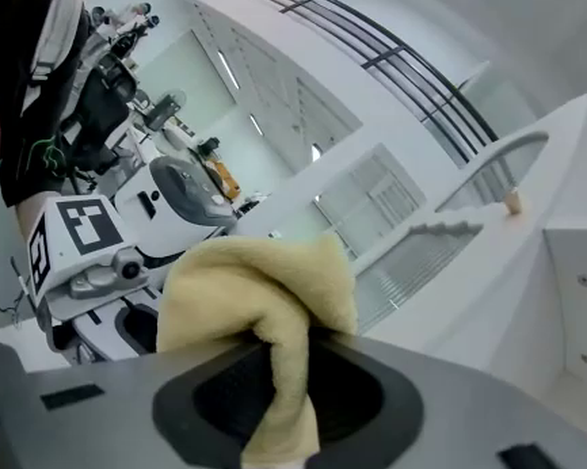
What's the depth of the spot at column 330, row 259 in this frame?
About 3.4 inches
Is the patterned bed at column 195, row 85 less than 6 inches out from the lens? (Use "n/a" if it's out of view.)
n/a
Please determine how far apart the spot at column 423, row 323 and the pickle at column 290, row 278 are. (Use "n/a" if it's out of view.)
n/a
